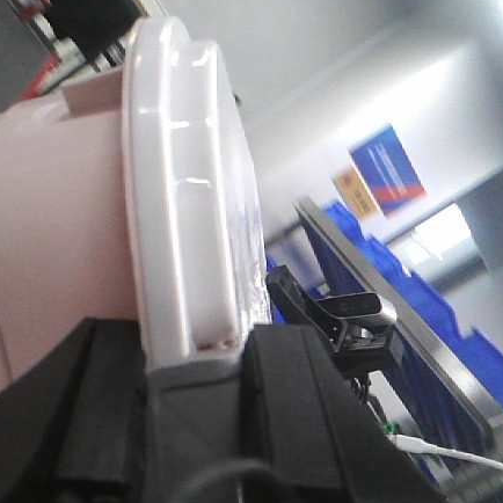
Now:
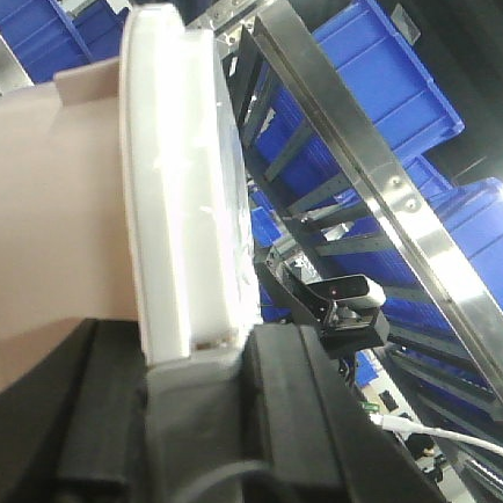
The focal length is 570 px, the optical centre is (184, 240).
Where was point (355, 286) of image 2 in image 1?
[366, 303]
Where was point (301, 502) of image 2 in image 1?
on the gripper
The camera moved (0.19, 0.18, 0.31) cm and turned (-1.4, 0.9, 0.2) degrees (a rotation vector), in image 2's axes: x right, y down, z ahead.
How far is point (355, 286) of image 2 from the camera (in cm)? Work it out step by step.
In image 1: (366, 303)
Lens distortion: small
With the camera's turn undone = (366, 303) rotated by (1.4, -0.9, -0.2) degrees = (356, 288)
Shift in y = 288 - 286 = 2 px, too small to triangulate
Depth ~ 51.8 cm
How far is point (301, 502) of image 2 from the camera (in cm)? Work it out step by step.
In image 1: it moves with the camera, so can't triangulate
Depth ~ 7.0 cm
